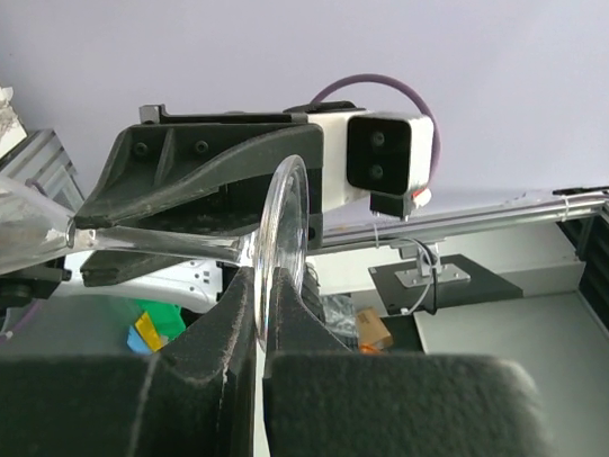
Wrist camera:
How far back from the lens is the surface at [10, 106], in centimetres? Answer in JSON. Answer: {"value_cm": 62.5}
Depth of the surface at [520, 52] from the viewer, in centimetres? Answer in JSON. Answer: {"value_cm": 62.5}
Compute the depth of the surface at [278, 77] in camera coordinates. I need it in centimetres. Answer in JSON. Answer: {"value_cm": 65.2}
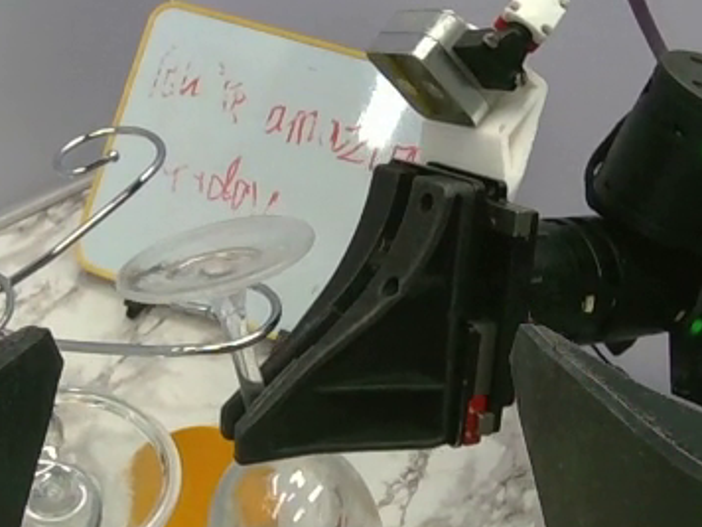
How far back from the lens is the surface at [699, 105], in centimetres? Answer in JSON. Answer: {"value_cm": 28.0}
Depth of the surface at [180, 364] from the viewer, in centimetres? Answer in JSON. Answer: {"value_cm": 70.6}
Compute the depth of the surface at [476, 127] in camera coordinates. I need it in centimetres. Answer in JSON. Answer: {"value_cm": 29.1}
